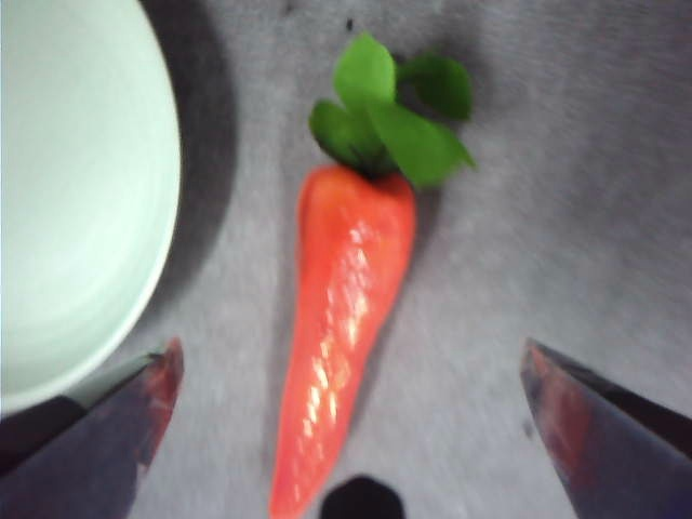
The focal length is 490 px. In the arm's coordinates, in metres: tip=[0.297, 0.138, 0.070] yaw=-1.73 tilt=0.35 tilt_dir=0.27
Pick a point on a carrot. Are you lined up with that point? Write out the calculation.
Carrot: pixel (346, 291)
Where the gripper would land: (368, 328)
Gap right in the picture ≈ -0.007 m
Gap up in the picture ≈ 0.013 m
Picture right, in the arm's axes = (cos(yaw), sin(yaw)) = (cos(-1.73), sin(-1.73)) = (-0.159, -0.987)
Picture up, in the arm's axes = (-sin(yaw), cos(yaw)) = (0.987, -0.159)
Move = gap right · picture right + gap up · picture up = -0.007 · (-0.159, -0.987) + 0.013 · (0.987, -0.159) = (0.014, 0.005) m
New position = tip + move = (0.297, 0.138) + (0.014, 0.005) = (0.311, 0.143) m
Length of the move = √(0.014² + 0.005²) = 0.015 m
Lined up (within 0.02 m)? 0.015 < 0.02, so yes
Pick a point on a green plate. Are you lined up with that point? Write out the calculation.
Green plate: pixel (76, 195)
Where the gripper would land: (368, 328)
Gap right in the picture ≈ -0.129 m
Gap up in the picture ≈ 0.047 m
Picture right, in the arm's axes = (cos(yaw), sin(yaw)) = (cos(-1.73), sin(-1.73)) = (-0.159, -0.987)
Picture up, in the arm's axes = (-sin(yaw), cos(yaw)) = (0.987, -0.159)
Move = gap right · picture right + gap up · picture up = -0.129 · (-0.159, -0.987) + 0.047 · (0.987, -0.159) = (0.067, 0.120) m
New position = tip + move = (0.297, 0.138) + (0.067, 0.120) = (0.364, 0.258) m
Length of the move = √(0.067² + 0.120²) = 0.137 m
Lined up (within 0.02 m)? 0.137 ≥ 0.02, so no
